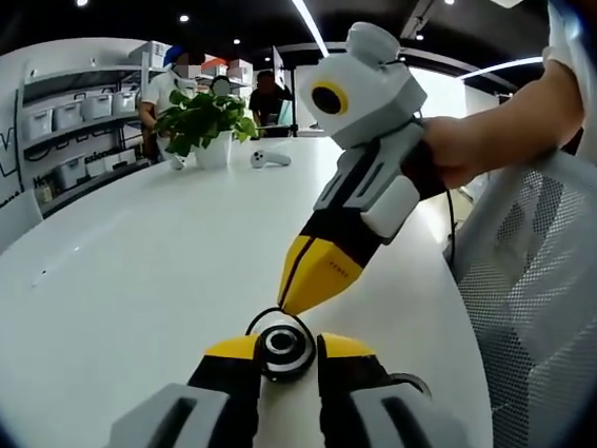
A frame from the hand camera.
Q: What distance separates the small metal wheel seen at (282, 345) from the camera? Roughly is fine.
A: Approximately 12 cm.
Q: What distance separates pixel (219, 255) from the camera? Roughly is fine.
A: Approximately 25 cm.
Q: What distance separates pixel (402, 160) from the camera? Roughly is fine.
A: Approximately 11 cm.
